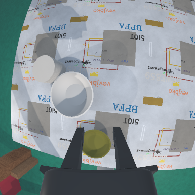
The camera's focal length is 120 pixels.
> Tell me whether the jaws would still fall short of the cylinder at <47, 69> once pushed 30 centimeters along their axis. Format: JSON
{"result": false}
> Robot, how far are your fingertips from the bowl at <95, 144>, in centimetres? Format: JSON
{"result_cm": 17.2}
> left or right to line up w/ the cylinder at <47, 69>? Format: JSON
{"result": "left"}
